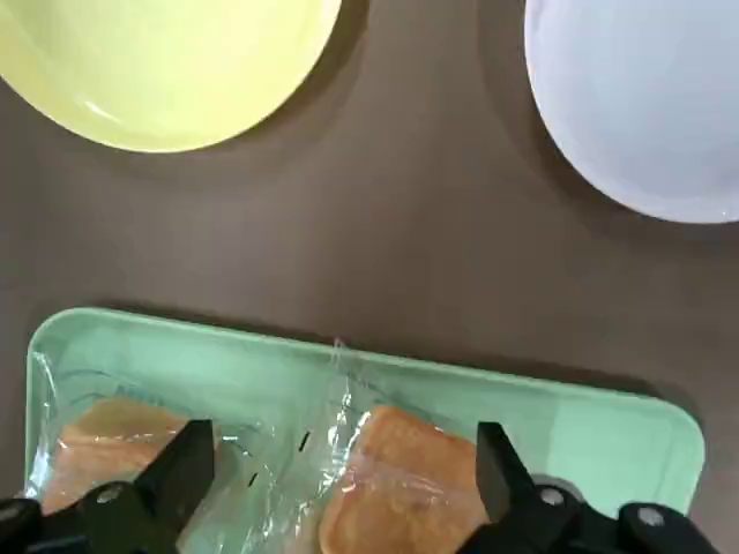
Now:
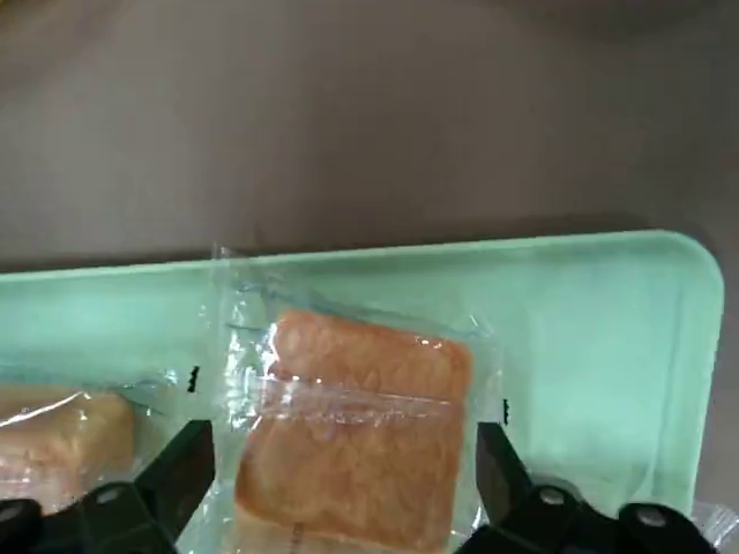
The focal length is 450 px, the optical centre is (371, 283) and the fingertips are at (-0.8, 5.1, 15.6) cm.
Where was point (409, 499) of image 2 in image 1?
out of view
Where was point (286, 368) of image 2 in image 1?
[380, 451]
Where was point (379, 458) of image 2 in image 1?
[435, 537]
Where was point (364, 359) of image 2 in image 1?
[436, 457]
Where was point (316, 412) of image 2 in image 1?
[397, 490]
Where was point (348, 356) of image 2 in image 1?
[425, 452]
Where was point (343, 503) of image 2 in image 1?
out of view
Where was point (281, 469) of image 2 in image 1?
[366, 532]
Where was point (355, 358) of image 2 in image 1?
[430, 454]
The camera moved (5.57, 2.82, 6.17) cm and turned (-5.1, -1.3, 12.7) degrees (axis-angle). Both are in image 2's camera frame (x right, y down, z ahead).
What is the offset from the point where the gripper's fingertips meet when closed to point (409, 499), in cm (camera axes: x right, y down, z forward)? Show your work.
Match in image 1: out of view, so can't triangulate
Depth ≈ 15.0 cm
Right of the camera = (x - centre x) * depth / focal length = (409 - 371) * 15.0 / 450 = 1.3 cm
Down from the camera = (y - centre y) * depth / focal length = (499 - 283) * 15.0 / 450 = 7.2 cm
From the fingertips = (right, down, depth) - fingertips = (1.3, 7.2, 15.0) - (-0.8, 5.1, 15.6) = (2.1, 2.1, -0.6) cm
Between the fingers? no
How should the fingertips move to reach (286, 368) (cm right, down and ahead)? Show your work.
Match in image 1: (380, 451)
Lens distortion: small
Without the rotation = (380, 451) rotated by (5.1, 1.3, -12.7) degrees = (421, 400)
Disparity in x = 421 - 286 = 135 px
Pixels from centre = 421 - 371 = 50 px
Depth = (focal length * move right - pixels from centre * move ahead) / disparity = (450 * 5.57 - 50 * 6.17) / 135 = (2506.5 - 308.5) / 135 = 2198 / 135 = 16.3 cm
Right of the camera = (x - centre x) * depth / focal length = (286 - 371) * 16.3 / 450 = -3.1 cm
Down from the camera = (y - centre y) * depth / focal length = (368 - 283) * 16.3 / 450 = 3.1 cm
From the fingertips = (right, down, depth) - fingertips = (-3.1, 3.1, 16.3) - (-0.8, 5.1, 15.6) = (-2.3, -2.0, 0.7) cm
Between the fingers? no
